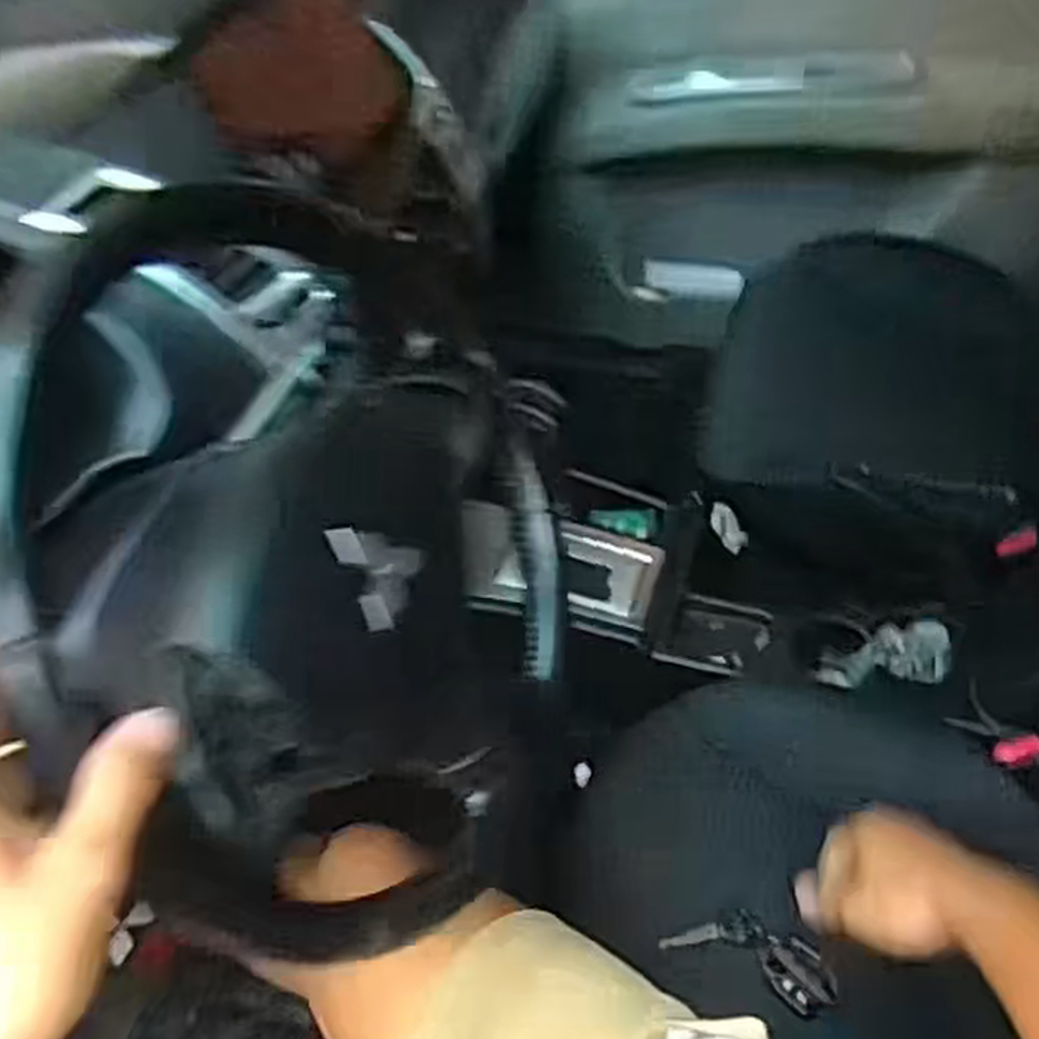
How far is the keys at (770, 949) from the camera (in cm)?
76.7
